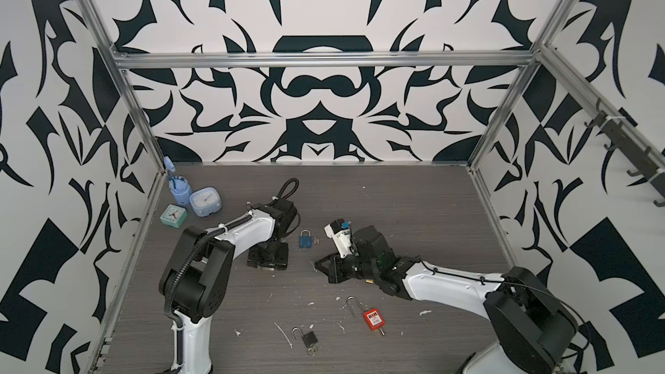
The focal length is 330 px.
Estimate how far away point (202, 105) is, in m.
1.10
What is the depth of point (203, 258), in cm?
57.7
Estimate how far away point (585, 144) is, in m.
0.80
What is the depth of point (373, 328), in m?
0.85
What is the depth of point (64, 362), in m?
0.77
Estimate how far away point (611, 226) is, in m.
0.73
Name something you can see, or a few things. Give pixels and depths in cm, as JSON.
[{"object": "small black padlock", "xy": [310, 339], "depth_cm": 83.9}, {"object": "green small clock", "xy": [172, 215], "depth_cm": 105.7}, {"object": "blue pen holder", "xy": [181, 189], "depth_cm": 106.1}, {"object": "aluminium frame corner post", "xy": [120, 73], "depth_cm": 97.0}, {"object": "red safety padlock", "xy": [372, 317], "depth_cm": 86.2}]
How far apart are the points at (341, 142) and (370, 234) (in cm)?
59.6
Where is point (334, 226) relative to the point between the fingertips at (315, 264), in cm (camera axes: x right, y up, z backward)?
4.4, 10.6, 5.9
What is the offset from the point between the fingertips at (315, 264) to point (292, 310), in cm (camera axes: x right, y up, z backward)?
-6.2, -13.0, -3.1
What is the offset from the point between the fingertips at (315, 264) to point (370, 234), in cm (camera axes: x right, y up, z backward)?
11.2, 9.7, 16.6
